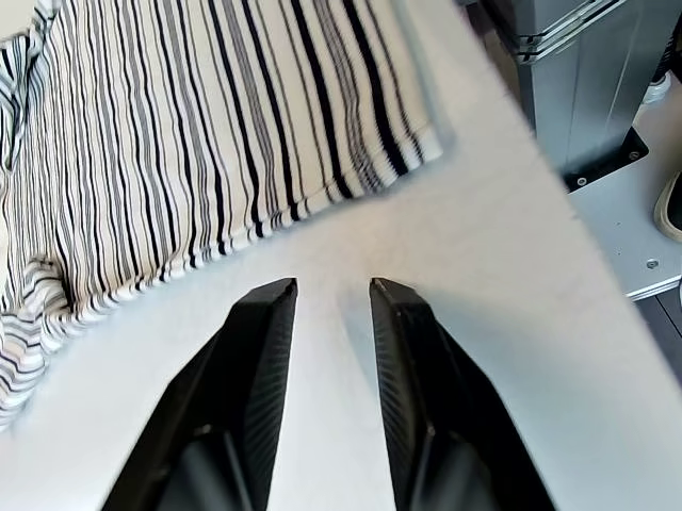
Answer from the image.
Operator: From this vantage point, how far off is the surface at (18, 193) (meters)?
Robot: It's 0.293 m away.
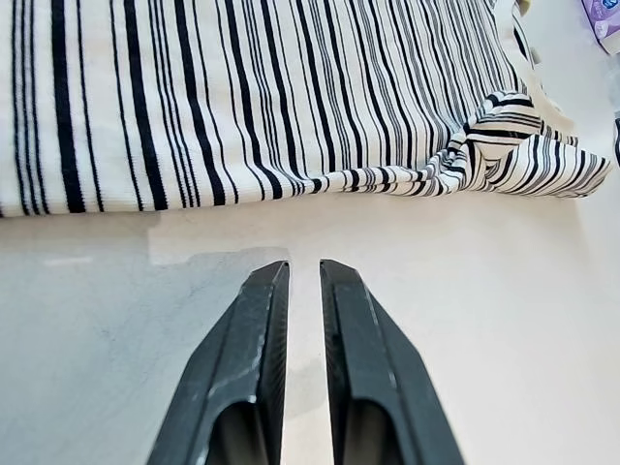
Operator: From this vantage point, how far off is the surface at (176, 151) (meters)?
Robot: It's 0.102 m away.
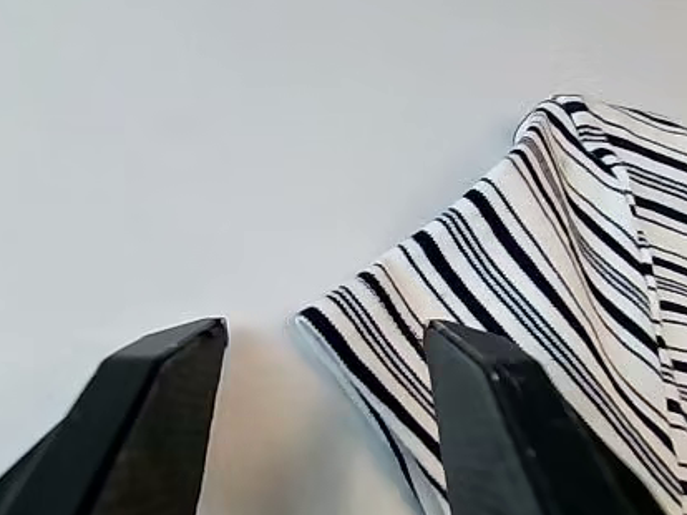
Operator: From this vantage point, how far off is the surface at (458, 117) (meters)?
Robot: It's 0.175 m away.
